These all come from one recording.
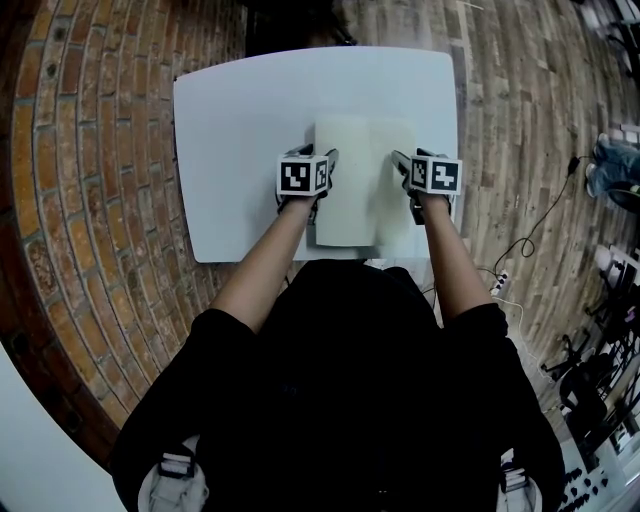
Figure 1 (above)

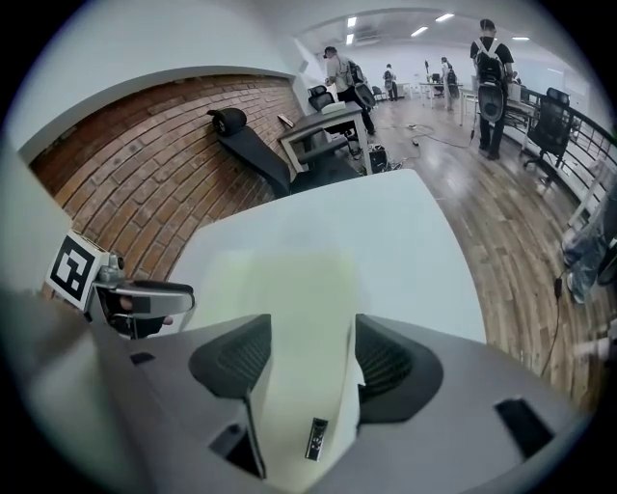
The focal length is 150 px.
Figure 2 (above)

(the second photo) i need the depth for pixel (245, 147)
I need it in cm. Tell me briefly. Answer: Estimated at 64.8 centimetres.
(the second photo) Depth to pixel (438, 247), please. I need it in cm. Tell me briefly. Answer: Maybe 15.1 centimetres.
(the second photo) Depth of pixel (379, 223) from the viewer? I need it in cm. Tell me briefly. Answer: Depth: 21.0 centimetres.
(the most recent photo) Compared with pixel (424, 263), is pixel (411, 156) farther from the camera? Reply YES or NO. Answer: YES
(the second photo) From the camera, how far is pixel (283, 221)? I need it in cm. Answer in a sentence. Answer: The depth is 30.6 centimetres.
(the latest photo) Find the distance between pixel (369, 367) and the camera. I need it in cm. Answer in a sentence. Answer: It's roughly 8.0 centimetres from the lens.
